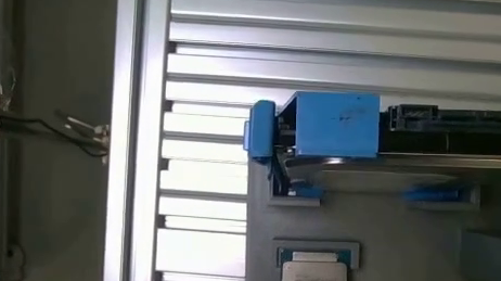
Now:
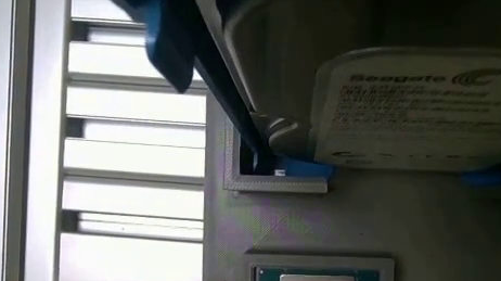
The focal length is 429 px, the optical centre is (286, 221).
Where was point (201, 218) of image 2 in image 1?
[245, 220]
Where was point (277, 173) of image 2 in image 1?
[290, 192]
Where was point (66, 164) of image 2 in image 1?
[161, 186]
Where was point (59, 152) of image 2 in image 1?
[157, 179]
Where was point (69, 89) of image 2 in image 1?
[164, 141]
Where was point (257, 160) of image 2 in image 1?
[281, 187]
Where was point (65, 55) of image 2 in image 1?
[161, 120]
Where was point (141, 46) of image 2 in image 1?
[207, 115]
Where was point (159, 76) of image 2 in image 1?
[218, 133]
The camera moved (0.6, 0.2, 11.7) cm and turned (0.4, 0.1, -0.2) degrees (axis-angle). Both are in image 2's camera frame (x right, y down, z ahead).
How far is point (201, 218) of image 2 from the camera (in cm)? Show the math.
In image 1: (245, 220)
Lens distortion: small
Corrected for the turn = (245, 220) rotated by (-0.4, -0.1, 0.2) degrees = (244, 223)
Disparity in x = 244 - 201 = 43 px
Pixels from centre = 244 - 286 = -42 px
Depth = (focal length × move right - pixels from centre × move ahead) / disparity = (429 × 0.6 - (-42) × 11.7) / 43 = (257.4 - (-491.4)) / 43 = 748.8 / 43 = 17.4 cm
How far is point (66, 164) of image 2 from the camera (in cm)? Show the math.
In image 1: (161, 186)
Lens distortion: small
Corrected for the turn = (161, 186) rotated by (-0.4, -0.1, 0.2) degrees = (160, 189)
Disparity in x = 160 - 66 = 94 px
Pixels from centre = 160 - 286 = -126 px
Depth = (focal length × move right - pixels from centre × move ahead) / disparity = (429 × 0.6 - (-126) × 11.7) / 94 = (257.4 - (-1474.2)) / 94 = 1731.6 / 94 = 18.4 cm
